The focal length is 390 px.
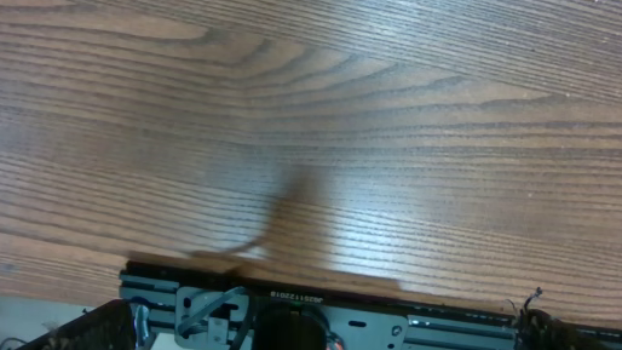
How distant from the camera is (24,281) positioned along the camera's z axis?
1.202 ft

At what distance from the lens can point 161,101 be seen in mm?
299

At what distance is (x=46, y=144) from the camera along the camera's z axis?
1.036 feet

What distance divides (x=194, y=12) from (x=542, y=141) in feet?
0.903

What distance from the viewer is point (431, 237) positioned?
335 mm

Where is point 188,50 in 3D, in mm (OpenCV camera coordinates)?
(-86, -88, 284)

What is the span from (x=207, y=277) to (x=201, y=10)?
0.210m

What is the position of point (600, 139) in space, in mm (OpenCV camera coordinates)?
(228, -28, 296)

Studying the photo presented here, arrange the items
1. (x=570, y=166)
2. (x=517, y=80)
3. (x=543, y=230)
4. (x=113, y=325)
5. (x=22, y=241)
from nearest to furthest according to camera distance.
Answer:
(x=113, y=325) < (x=517, y=80) < (x=570, y=166) < (x=543, y=230) < (x=22, y=241)

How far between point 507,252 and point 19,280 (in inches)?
17.37

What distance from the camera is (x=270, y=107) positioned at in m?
0.297

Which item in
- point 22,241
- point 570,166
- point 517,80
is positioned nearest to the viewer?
point 517,80

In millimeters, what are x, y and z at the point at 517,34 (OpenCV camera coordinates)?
(145, -99, 271)

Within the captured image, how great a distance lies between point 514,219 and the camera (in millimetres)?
326

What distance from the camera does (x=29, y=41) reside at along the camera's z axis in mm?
287

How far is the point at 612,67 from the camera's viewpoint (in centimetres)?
27.6

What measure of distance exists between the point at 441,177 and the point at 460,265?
0.091m

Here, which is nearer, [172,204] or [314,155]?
[314,155]

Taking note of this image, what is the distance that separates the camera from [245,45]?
281mm

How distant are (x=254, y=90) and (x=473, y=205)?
0.200 metres

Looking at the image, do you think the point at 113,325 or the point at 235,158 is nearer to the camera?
the point at 113,325

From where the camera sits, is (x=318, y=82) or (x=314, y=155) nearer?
(x=318, y=82)

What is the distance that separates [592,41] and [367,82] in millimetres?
163
